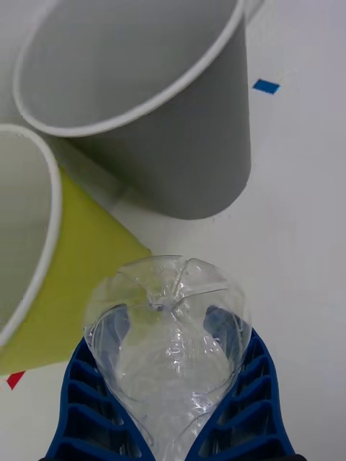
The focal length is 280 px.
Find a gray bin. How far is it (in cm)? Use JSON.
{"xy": [174, 122], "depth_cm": 19.5}
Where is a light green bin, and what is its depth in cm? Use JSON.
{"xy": [68, 289], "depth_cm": 19.6}
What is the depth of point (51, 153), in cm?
19.7
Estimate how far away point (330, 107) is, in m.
0.368
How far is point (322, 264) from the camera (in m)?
0.310
